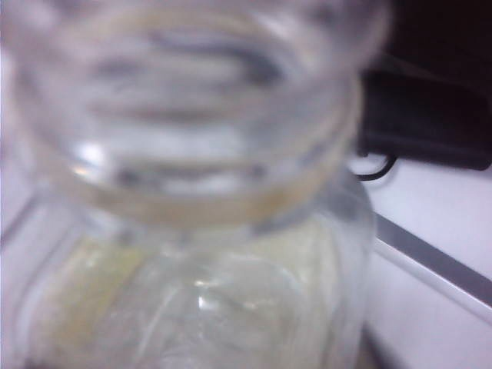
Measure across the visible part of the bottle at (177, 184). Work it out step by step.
Real span ≈ 21.9 cm
Edge pixels: (6, 184), (359, 184)
Span in pixels = 359 − 6 = 353 px
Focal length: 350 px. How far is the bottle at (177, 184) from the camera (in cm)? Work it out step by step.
Depth = focal length × real span ÷ span in pixels = 350 × 21.9 ÷ 353 = 21.7 cm
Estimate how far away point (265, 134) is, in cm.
24.9
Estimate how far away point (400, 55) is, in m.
0.199
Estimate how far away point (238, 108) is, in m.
0.261
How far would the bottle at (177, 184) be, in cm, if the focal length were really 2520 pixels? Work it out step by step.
Depth = focal length × real span ÷ span in pixels = 2520 × 21.9 ÷ 353 = 156.3 cm
